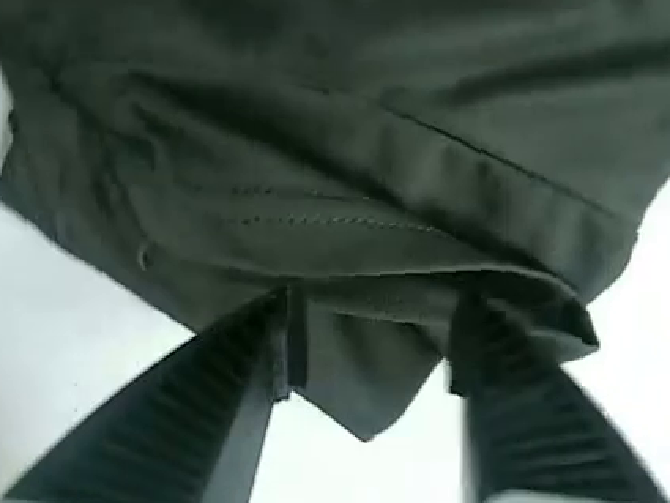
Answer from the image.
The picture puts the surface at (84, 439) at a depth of 9.2 cm.
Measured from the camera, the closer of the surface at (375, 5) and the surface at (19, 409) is the surface at (375, 5).
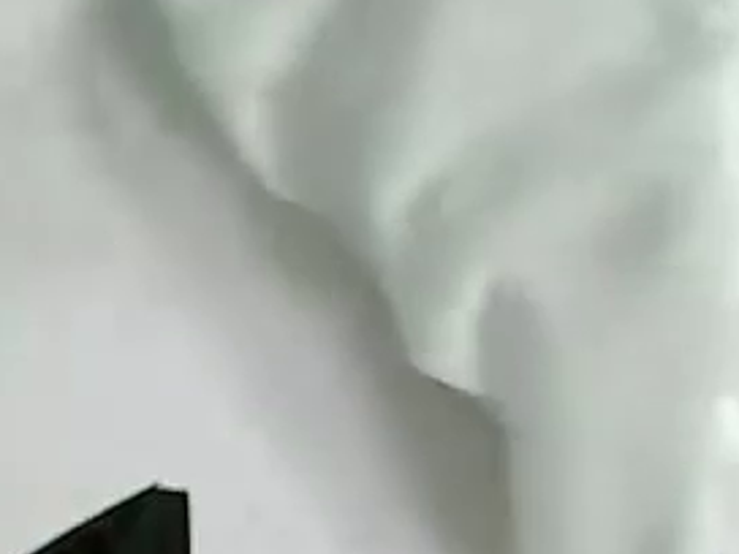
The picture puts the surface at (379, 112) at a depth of 22.3 cm.
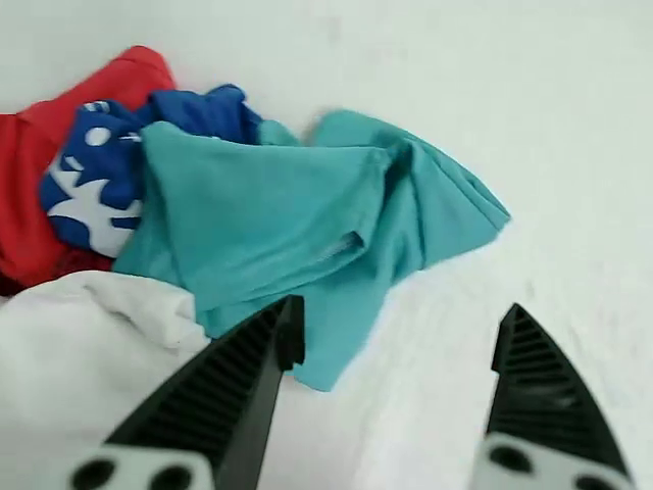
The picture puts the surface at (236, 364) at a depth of 10.3 cm.
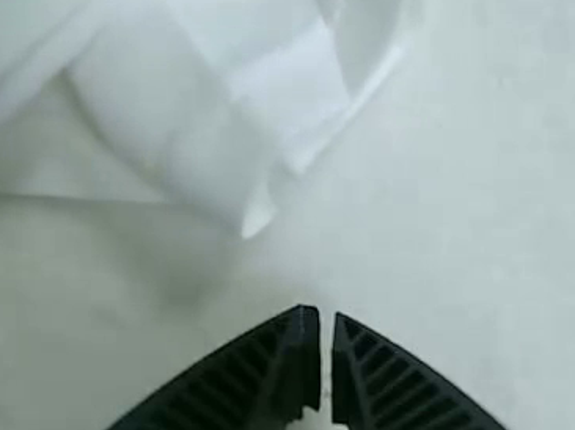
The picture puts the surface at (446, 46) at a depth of 14.0 cm.
